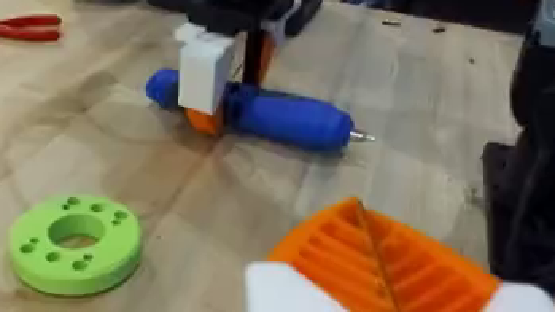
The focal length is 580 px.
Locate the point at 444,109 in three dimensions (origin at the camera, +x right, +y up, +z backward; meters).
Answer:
(0.184, 0.051, -0.675)

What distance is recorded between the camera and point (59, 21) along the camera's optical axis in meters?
0.73

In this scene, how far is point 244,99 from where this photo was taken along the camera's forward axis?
548mm

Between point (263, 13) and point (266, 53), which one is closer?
point (263, 13)

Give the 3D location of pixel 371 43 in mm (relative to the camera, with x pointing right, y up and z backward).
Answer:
(126, 153, -827)

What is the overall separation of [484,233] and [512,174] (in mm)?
58

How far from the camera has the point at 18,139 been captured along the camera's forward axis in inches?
19.86

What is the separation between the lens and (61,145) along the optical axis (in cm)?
50.7

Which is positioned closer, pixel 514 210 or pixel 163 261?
pixel 163 261

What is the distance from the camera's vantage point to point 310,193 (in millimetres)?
497

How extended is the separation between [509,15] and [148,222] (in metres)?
1.38

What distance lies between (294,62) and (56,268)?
45.8 cm

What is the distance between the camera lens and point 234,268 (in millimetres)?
405

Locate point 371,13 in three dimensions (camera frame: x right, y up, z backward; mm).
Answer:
(144, 222, -948)

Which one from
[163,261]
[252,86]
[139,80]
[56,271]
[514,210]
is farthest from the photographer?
[139,80]

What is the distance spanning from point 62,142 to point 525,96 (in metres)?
0.38

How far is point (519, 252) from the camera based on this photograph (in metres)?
0.45

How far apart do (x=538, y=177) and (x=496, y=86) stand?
0.33 m

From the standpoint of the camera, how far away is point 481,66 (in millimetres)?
807

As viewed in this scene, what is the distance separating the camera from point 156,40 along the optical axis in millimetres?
742

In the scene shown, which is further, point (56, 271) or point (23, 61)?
point (23, 61)

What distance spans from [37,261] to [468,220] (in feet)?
1.13

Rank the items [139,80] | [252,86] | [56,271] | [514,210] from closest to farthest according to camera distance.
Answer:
1. [56,271]
2. [514,210]
3. [252,86]
4. [139,80]
